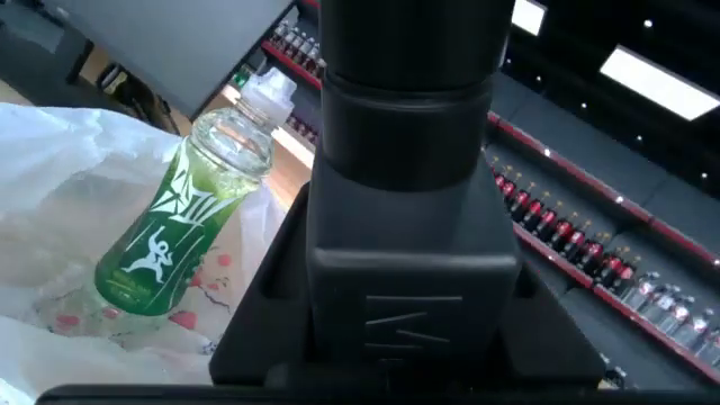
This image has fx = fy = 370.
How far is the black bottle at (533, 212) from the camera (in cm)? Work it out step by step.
Physical size ≈ 14.3 cm
Opposite edges: (525, 227), (540, 202)
Size in the image = √((540 - 525)² + (227 - 202)²) = 29 px
Depth = focal length · physical size / size in the image = 370 · 14.3 / 29 = 182.4 cm
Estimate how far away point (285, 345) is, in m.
0.070
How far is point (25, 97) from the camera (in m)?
0.551
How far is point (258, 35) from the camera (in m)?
0.618
